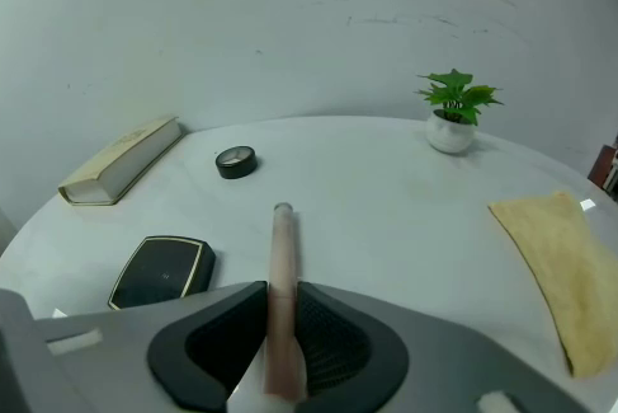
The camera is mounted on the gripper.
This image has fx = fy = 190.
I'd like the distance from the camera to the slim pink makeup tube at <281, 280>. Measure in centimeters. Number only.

11.3

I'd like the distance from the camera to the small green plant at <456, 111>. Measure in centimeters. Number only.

15.3

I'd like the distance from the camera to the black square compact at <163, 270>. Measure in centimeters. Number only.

11.1

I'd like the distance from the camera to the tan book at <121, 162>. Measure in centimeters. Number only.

22.9

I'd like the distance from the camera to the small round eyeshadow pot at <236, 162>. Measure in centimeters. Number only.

21.2

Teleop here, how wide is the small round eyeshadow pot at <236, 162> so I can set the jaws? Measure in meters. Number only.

0.047

